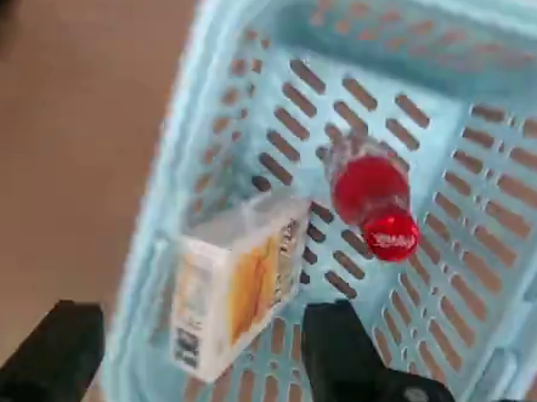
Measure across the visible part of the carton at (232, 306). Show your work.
Real size ≈ 12.5 cm
Edges: (223, 374), (248, 200)
Size in the image = √((248 − 223)² + (374 − 200)²) = 176 px
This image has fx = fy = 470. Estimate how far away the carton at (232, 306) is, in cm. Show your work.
Distance from the camera = focal length × real size ÷ size in the image = 470 × 12.5 ÷ 176 = 33.4 cm
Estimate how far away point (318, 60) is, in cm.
40.4
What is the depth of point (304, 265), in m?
0.448
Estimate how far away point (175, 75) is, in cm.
42.3
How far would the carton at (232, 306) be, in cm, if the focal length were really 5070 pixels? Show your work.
Distance from the camera = focal length × real size ÷ size in the image = 5070 × 12.5 ÷ 176 = 360.1 cm
